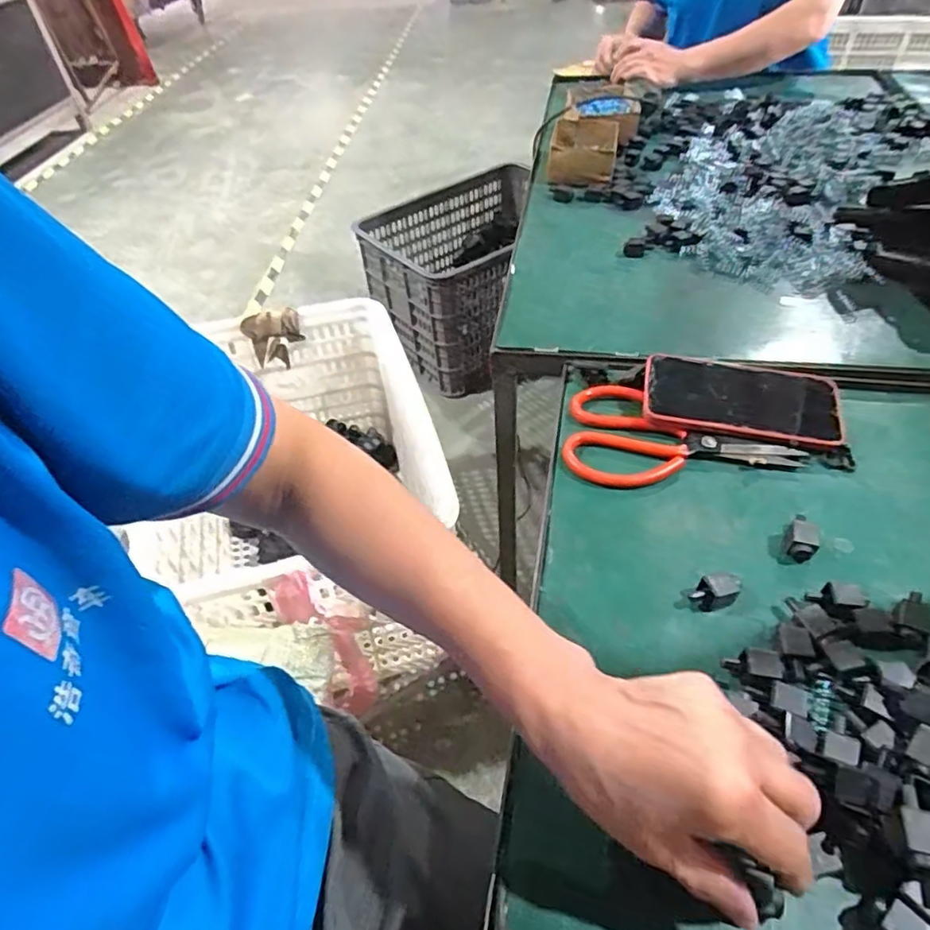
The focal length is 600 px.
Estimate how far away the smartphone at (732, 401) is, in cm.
51.3
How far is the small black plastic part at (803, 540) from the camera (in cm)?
43.2
